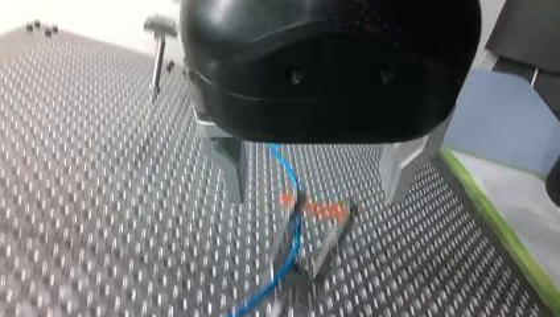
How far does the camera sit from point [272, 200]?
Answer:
49.0 centimeters
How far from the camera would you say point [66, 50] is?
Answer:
67.7 centimeters
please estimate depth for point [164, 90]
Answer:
66.7 centimeters
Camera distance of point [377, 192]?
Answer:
59.6 centimeters
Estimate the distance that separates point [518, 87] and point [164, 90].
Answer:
113.8 centimeters
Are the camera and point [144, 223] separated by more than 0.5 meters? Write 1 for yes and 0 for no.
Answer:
0
